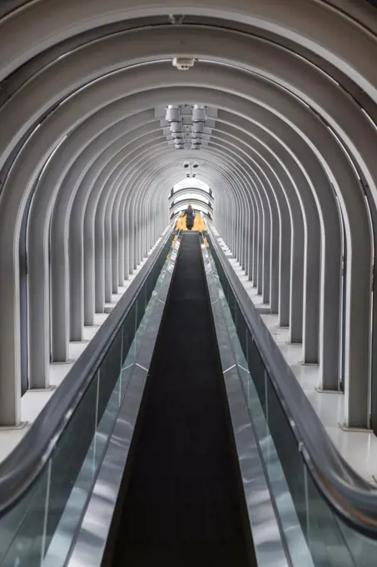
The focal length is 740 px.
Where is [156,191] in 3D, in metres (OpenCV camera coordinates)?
(-1.25, -3.54, 28.45)

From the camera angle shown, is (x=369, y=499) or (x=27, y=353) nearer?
(x=369, y=499)

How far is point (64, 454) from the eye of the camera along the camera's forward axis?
19.3 ft

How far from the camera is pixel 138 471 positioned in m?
7.77

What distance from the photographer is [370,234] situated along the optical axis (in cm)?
750

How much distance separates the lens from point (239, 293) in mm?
12891

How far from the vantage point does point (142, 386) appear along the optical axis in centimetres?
970

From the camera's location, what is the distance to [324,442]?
5.83m

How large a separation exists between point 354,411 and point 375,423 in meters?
0.23

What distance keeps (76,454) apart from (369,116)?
12.7 ft

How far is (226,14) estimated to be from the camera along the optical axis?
4992 millimetres

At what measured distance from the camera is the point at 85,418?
7.01 meters

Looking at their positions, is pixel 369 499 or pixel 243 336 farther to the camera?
pixel 243 336

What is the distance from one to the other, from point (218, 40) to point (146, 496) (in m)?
4.26

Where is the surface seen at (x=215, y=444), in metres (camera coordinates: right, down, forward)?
(0.32, 1.86, 8.60)

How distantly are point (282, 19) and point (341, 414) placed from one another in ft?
14.8

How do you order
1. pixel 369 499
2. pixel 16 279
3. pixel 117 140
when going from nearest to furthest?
pixel 369 499, pixel 16 279, pixel 117 140

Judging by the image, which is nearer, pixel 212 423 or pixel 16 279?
pixel 16 279

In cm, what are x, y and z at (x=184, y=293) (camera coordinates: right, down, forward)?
(-10, 24, 1834)

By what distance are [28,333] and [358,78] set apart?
17.5ft

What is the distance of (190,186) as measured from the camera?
171 feet

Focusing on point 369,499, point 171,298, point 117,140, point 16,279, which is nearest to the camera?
point 369,499

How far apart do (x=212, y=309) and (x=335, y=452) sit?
867 centimetres
